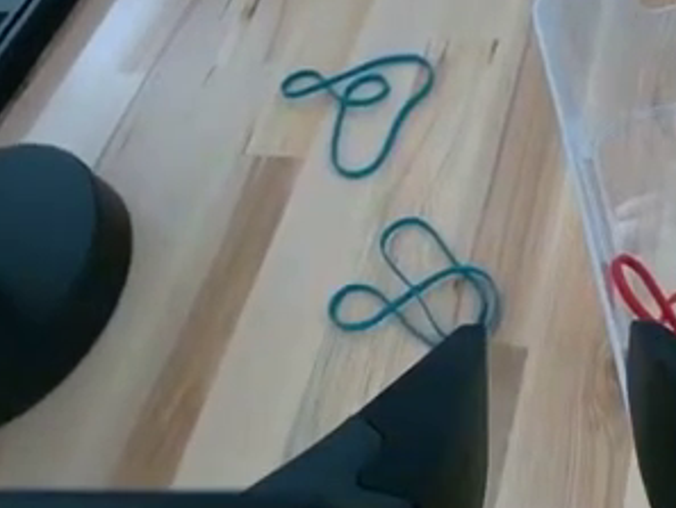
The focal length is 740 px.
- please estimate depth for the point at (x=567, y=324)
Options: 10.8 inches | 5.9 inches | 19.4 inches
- 10.8 inches
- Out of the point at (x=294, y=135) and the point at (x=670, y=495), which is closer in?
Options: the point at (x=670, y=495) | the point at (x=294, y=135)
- the point at (x=670, y=495)
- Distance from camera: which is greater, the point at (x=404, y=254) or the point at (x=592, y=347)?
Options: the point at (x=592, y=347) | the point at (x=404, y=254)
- the point at (x=404, y=254)
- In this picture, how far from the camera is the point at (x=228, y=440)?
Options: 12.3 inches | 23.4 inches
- 12.3 inches
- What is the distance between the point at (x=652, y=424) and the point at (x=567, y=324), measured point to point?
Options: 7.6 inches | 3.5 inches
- 7.6 inches
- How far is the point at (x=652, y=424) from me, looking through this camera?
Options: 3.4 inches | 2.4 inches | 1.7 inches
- 3.4 inches
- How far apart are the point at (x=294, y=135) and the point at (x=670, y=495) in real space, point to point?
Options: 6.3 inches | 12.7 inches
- 12.7 inches
